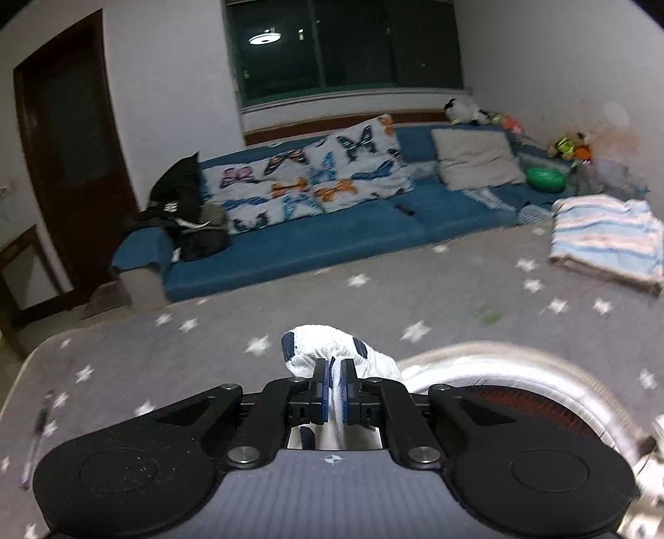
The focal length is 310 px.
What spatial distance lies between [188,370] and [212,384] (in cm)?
3.8

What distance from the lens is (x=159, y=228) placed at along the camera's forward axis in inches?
45.85

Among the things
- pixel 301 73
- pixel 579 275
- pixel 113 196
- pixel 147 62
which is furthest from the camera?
pixel 301 73

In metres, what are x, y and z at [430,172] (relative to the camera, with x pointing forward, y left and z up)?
(1.772, -0.603, 0.744)

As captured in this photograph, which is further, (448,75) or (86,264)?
(448,75)

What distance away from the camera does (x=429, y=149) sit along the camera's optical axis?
172.0 centimetres

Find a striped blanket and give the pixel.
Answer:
(606, 236)

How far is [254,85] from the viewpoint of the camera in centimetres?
199.1

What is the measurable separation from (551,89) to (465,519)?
244.6 centimetres

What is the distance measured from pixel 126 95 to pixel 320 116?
4.685ft

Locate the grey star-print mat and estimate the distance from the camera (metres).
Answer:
(374,290), 0.348 metres

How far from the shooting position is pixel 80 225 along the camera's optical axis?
1.696 metres

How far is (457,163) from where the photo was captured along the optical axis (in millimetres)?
1690

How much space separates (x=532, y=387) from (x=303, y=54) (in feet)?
8.726

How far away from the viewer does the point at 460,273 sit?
35.4 centimetres

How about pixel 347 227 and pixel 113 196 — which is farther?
pixel 113 196

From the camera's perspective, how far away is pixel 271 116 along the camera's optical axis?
2030 millimetres

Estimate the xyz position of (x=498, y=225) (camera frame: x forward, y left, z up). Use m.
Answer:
(1.292, -0.775, 0.311)

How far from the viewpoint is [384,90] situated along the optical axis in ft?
6.901
